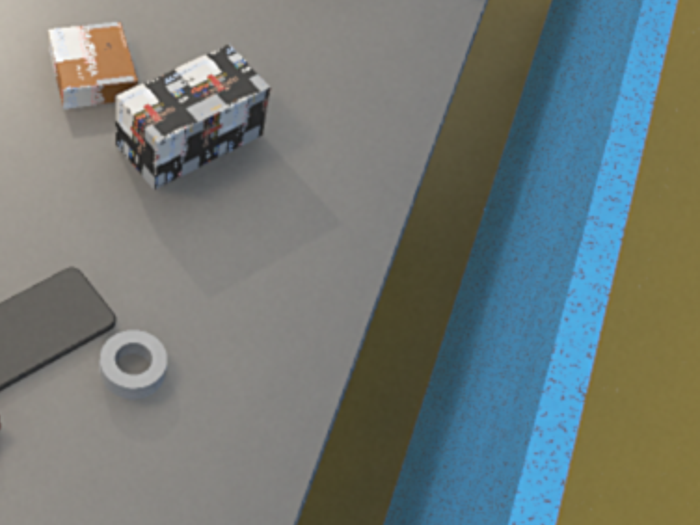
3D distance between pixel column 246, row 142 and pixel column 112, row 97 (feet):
0.5
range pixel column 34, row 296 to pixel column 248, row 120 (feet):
0.9
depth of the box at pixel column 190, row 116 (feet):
4.0
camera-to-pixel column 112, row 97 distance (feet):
4.3
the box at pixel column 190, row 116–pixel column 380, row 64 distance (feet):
0.9
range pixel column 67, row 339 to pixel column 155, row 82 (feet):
0.9
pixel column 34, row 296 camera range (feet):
3.8
